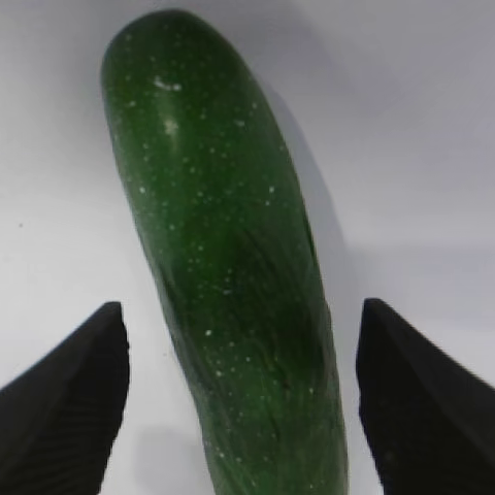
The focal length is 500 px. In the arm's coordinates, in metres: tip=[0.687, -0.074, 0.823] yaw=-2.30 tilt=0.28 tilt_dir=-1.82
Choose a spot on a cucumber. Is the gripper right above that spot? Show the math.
Cucumber: pixel (225, 268)
Going straight down, the gripper lands at: (241, 334)
Error right in the image ~ -0.005 m
Error up in the image ~ 0.019 m
Image right, in the arm's axes = (cos(yaw), sin(yaw)) = (cos(-2.30), sin(-2.30)) = (-0.666, -0.746)
Image up, in the arm's axes = (-sin(yaw), cos(yaw)) = (0.746, -0.666)
Move = error right * image right + error up * image up = -0.005 * (-0.666, -0.746) + 0.019 * (0.746, -0.666) = (0.018, -0.009) m
Goal = tip + move = (0.687, -0.074) + (0.018, -0.009) = (0.705, -0.083) m
Distance to move = sqrt(0.018**2 + (-0.009)**2) = 0.02012 m
Lined up (within 0.02 m)? 0.02012 >= 0.02, so no
